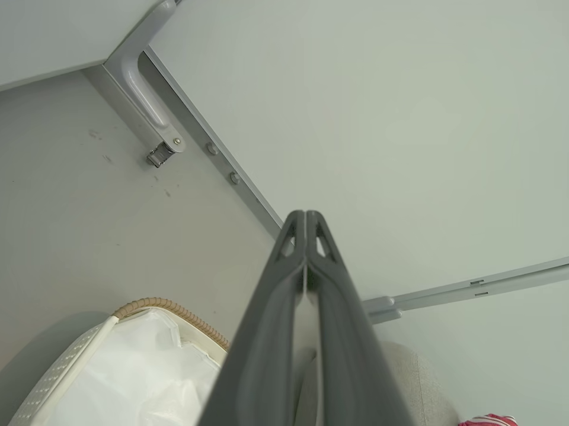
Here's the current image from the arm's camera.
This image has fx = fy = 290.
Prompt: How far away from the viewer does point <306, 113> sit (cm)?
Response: About 60.9 centimeters.

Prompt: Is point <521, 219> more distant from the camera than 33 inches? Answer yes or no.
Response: No.

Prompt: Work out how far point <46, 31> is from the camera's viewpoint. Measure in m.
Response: About 0.326 meters.

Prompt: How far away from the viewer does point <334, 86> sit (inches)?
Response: About 22.1 inches.

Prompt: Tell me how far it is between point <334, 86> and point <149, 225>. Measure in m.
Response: About 0.454 meters.

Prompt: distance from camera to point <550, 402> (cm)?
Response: About 102.3 centimeters.

